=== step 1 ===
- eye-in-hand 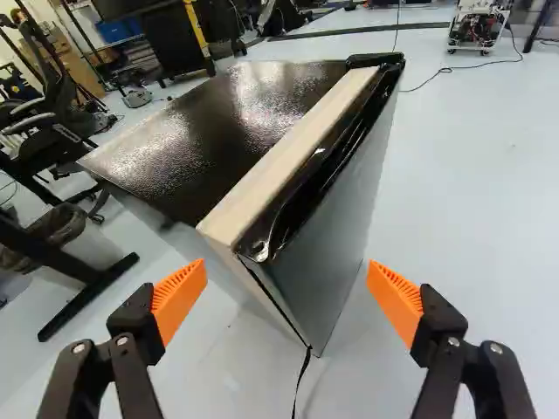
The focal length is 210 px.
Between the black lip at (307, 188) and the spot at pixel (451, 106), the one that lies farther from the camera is the spot at pixel (451, 106).
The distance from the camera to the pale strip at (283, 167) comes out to 0.243 m.
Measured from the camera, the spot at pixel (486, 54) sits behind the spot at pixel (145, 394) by 2.114 m.
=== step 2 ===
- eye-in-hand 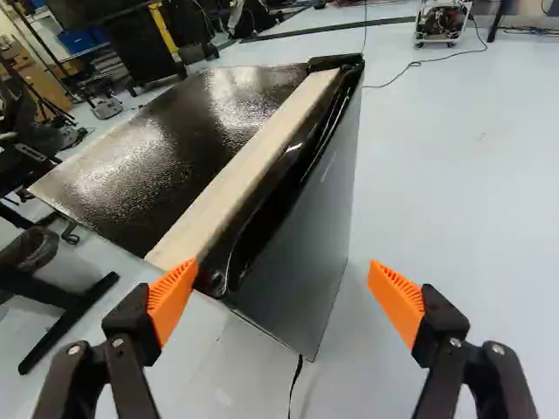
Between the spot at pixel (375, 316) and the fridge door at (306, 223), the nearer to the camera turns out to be the fridge door at (306, 223).
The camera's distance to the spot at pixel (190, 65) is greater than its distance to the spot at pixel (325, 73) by 3.131 m.
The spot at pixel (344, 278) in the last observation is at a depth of 0.925 m.
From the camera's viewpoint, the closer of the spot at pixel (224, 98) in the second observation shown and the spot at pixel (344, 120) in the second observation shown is the spot at pixel (344, 120) in the second observation shown.
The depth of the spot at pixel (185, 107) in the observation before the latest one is 0.415 m.
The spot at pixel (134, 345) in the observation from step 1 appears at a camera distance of 0.100 m.
